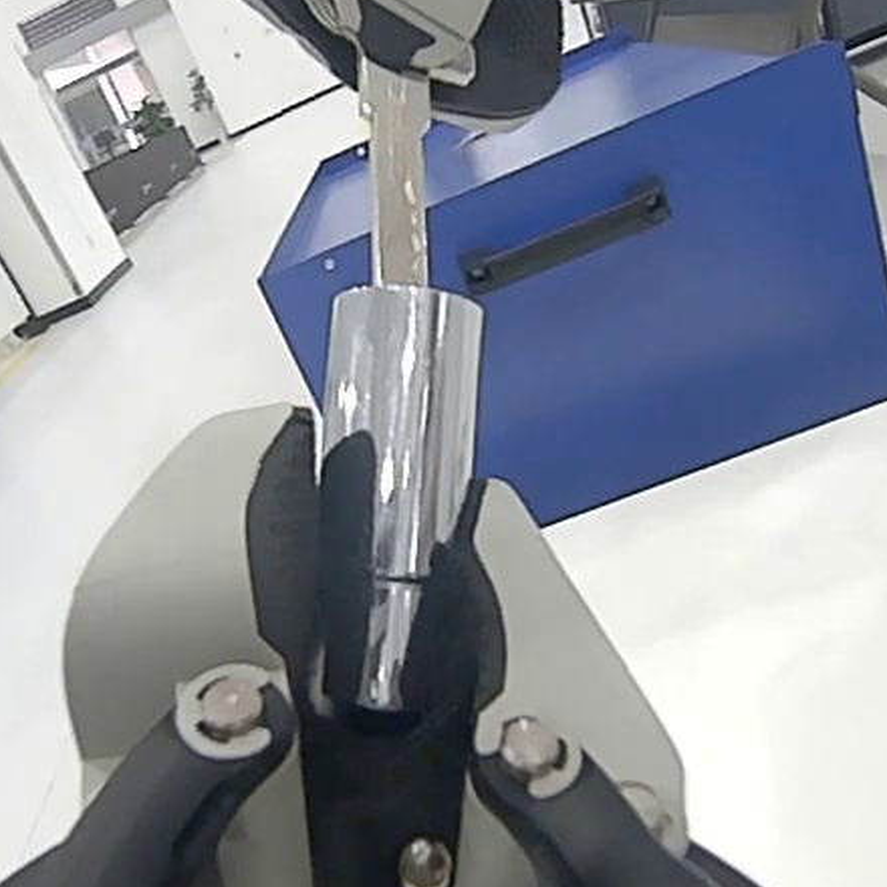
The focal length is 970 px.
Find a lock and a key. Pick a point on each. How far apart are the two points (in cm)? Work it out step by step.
Lock: pixel (406, 430), depth ≈ 11.4 cm
Key: pixel (396, 186), depth ≈ 13.0 cm
Offset in the image plane ≈ 3.4 cm
Depth offset = 13.0 - 11.4 = 1.6 cm
Distance = sqrt(offset in the image plane^2 + depth offset^2) = sqrt(3.4^2 + 1.6^2) = 3.8 cm
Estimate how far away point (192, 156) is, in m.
7.662
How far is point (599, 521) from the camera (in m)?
0.642
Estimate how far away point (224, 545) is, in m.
0.102
